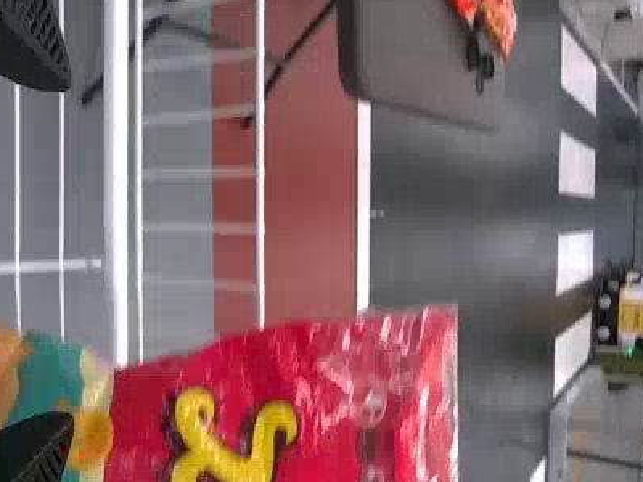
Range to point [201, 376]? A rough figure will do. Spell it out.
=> two hundred twenty-five millimetres
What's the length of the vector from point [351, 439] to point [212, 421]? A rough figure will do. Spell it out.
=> forty-eight millimetres
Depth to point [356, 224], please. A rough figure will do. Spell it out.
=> two thousand five hundred three millimetres
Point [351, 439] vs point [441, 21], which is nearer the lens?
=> point [351, 439]
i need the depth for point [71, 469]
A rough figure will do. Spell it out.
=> two hundred twelve millimetres
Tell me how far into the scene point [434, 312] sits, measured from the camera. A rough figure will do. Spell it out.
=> two hundred thirty-one millimetres
